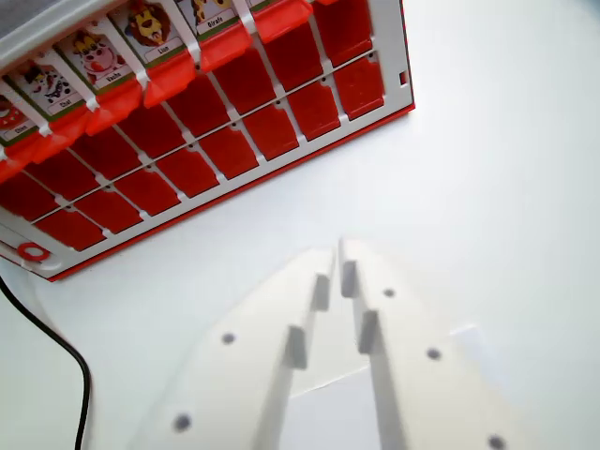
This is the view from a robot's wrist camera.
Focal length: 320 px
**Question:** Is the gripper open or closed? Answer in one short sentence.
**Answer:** The gripper is closed or very nearly closed.

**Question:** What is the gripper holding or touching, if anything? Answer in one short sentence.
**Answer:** The gripper is not holding anything.

**Question:** What's the distance to the desk at <505, 187> from the camera position (cm)? No need to be exact.
**Answer:** Approximately 22 centimeters.

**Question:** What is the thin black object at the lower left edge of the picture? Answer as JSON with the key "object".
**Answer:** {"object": "cable"}

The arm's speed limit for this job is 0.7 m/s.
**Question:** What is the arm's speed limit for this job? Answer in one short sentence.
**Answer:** The arm's speed limit is 0.7 m/s.

